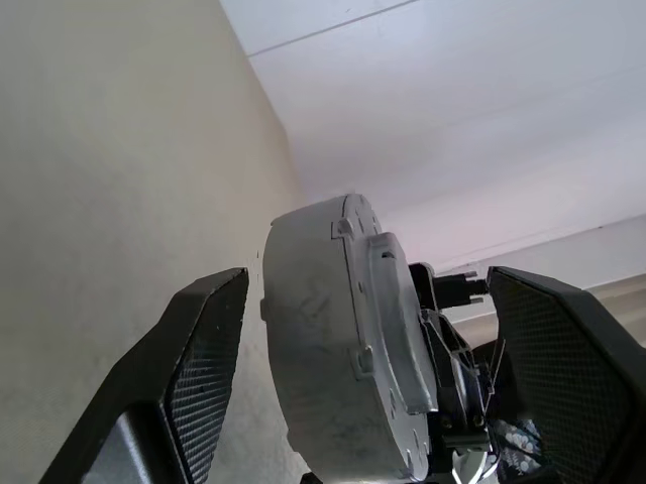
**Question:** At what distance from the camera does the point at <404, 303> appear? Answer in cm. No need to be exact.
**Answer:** 11 centimetres.

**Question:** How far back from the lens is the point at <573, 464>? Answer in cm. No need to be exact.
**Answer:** 7 centimetres.

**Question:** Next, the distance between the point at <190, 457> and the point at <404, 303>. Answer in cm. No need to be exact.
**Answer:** 7 centimetres.

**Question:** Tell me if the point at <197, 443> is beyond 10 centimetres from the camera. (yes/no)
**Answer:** No.

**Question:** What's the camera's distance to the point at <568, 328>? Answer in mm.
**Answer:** 71 millimetres.

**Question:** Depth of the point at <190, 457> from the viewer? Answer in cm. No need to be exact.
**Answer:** 7 centimetres.

